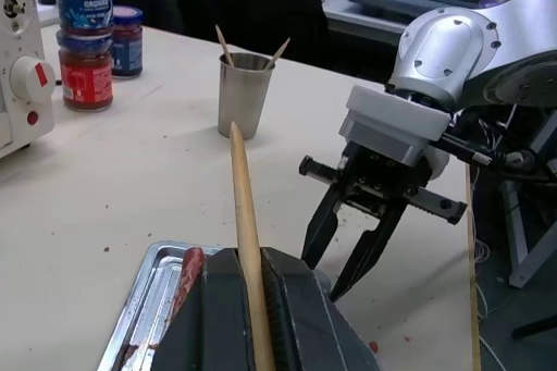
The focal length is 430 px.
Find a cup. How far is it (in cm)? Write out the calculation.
Pixel: (245, 82)
Opposite edges: (219, 95), (264, 96)
Size in the image = sqrt((264 - 219)^2 + (96 - 95)^2) = 45 px
Actual size ≈ 5.2 cm
Depth = focal length * actual size / size in the image = 430 * 5.2 / 45 = 49.7 cm
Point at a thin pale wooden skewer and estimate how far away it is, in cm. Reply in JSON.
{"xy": [269, 66], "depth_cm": 47.5}
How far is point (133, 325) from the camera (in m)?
0.281
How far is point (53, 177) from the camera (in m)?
0.417
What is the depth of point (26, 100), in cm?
38.6
